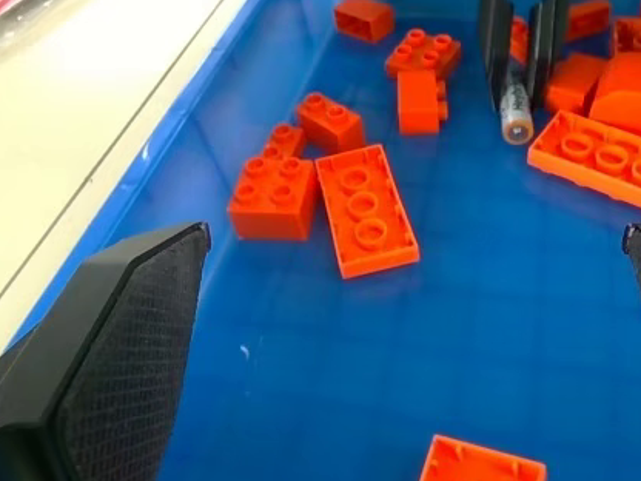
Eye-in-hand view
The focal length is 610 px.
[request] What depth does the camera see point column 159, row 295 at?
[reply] 8.3 cm or so.
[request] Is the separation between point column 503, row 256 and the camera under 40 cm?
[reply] yep
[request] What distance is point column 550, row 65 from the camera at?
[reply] Roughly 25.4 cm.
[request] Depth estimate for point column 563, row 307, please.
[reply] Close to 21.1 cm.
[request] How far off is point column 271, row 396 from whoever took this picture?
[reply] 21.4 cm from the camera.
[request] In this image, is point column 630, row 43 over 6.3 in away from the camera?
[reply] yep
